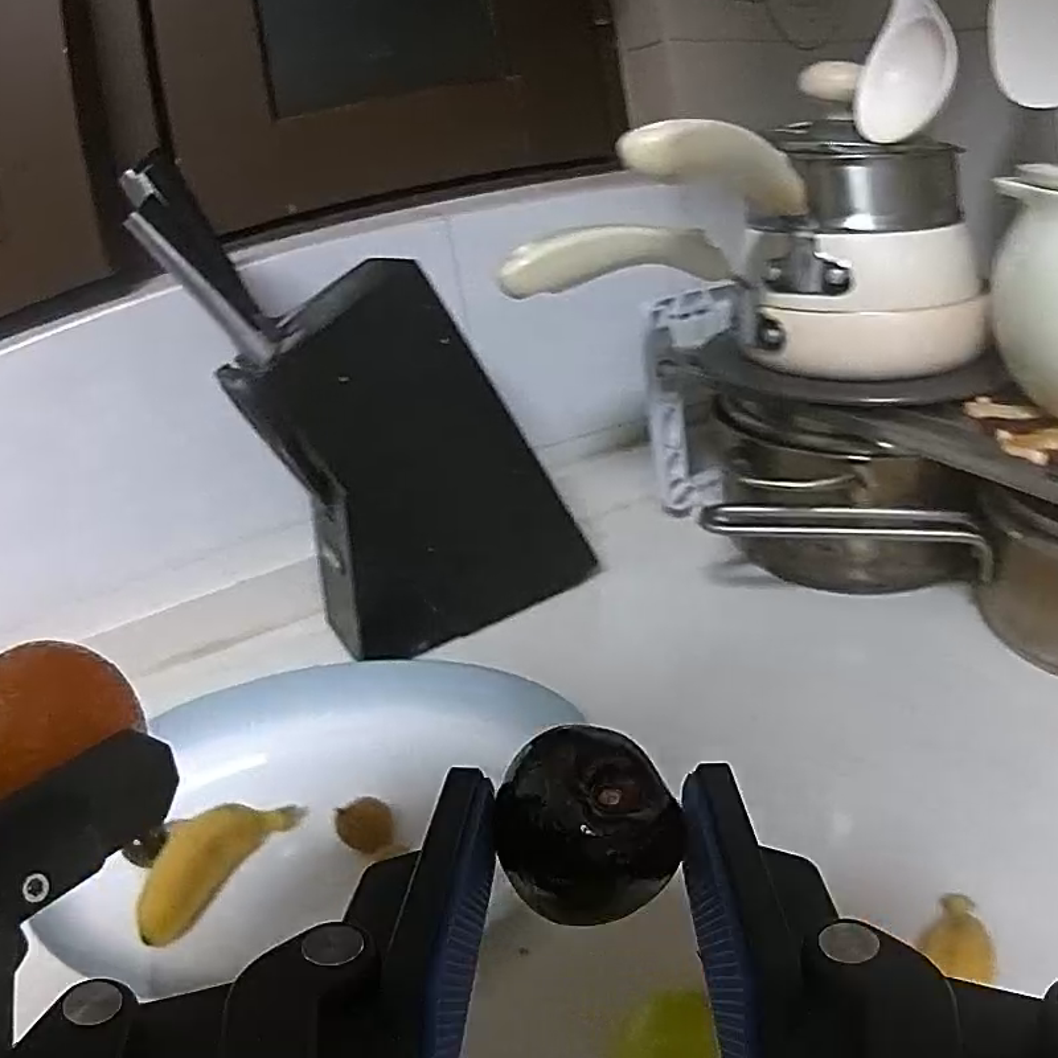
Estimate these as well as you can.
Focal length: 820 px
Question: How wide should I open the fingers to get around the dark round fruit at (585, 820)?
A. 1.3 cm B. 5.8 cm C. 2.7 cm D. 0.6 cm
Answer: C. 2.7 cm

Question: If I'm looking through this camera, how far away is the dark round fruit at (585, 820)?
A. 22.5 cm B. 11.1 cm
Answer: B. 11.1 cm

